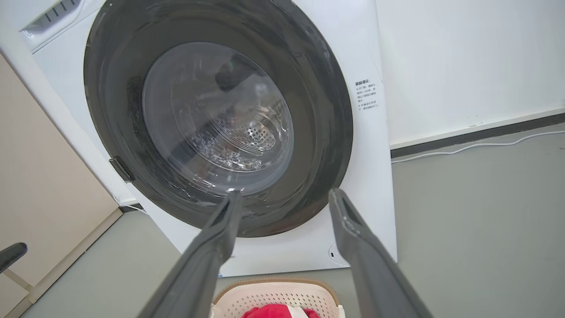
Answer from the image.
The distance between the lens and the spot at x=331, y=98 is eleven inches.
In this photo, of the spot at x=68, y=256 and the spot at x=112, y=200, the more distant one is the spot at x=112, y=200.
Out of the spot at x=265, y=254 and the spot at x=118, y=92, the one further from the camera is the spot at x=265, y=254.
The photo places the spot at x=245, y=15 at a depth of ten inches.
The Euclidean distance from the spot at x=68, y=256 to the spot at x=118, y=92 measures thirty-six inches.
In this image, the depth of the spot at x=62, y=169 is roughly thirty-five inches.
